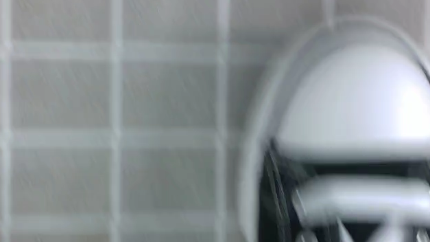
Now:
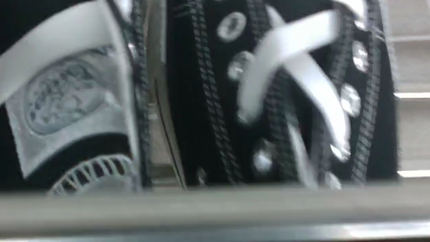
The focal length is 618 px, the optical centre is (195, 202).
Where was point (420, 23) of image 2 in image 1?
out of view
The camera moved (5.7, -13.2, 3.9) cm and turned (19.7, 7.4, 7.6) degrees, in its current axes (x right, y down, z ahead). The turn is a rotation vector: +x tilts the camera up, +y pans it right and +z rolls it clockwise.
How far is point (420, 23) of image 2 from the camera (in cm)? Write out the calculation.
Match in image 1: out of view, so can't triangulate
Estimated depth ≈ 38.3 cm
